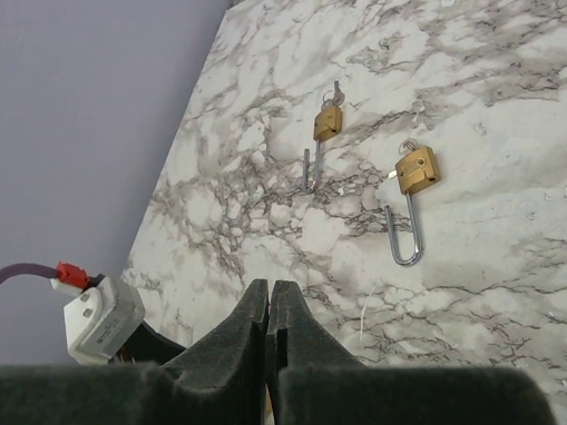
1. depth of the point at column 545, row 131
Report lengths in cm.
Looks like 26.4 centimetres.
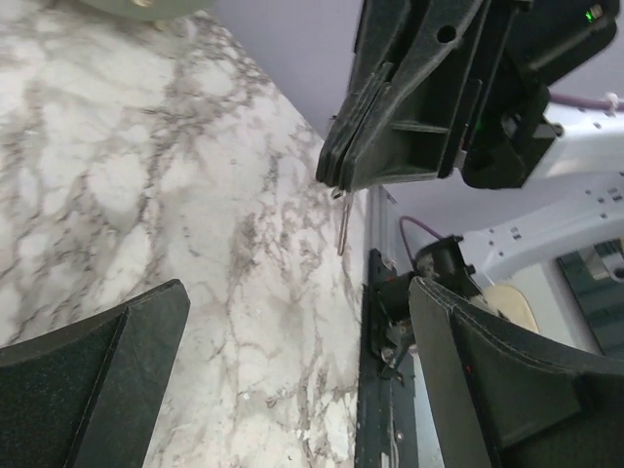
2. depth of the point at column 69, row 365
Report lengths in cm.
Looks like 7.6 centimetres.
